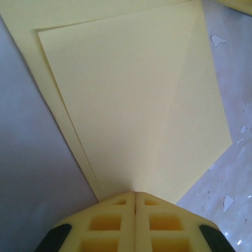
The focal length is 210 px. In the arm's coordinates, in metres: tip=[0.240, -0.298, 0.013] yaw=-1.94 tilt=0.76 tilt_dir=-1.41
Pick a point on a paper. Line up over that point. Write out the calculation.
Paper: at (136, 105)
Going straight down, the gripper lands at: (131, 201)
Error right in the picture ≈ 0.001 m
Error up in the picture ≈ 0.043 m
Picture right, in the arm's axes = (cos(yaw), sin(yaw)) = (cos(-1.94), sin(-1.94)) = (-0.361, -0.933)
Picture up, in the arm's axes = (-sin(yaw), cos(yaw)) = (0.933, -0.361)
Move = error right · picture right + error up · picture up = 0.001 · (-0.361, -0.933) + 0.043 · (0.933, -0.361) = (0.040, -0.016) m
Target = tip + move = (0.240, -0.298) + (0.040, -0.016) = (0.280, -0.314) m
Distance to move = √(0.040² + (-0.016)²) = 0.043 m
Lined up already (within 0.02 m)? 0.043 ≥ 0.02, so no
